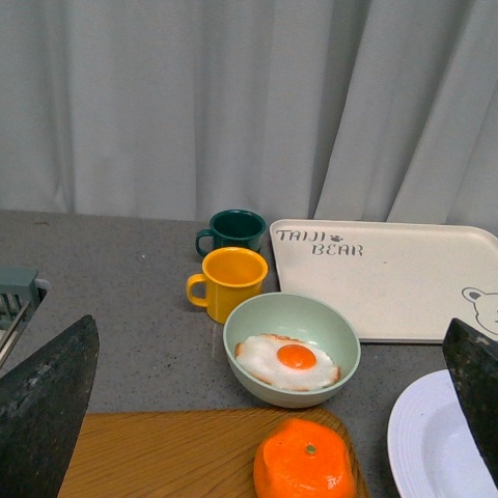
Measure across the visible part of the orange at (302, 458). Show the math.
Actual size ~ 6.7 cm
Edge pixels: (255, 458), (349, 458)
Size in the image = 349 - 255 = 94 px
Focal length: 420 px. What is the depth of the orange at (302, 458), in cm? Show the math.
Distance from the camera = focal length * actual size / size in the image = 420 * 6.7 / 94 = 29.9 cm
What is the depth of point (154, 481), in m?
0.324
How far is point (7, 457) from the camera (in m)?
0.066
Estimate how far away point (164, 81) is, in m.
0.575
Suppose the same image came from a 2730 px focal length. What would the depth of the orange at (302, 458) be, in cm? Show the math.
Distance from the camera = focal length * actual size / size in the image = 2730 * 6.7 / 94 = 194.6 cm
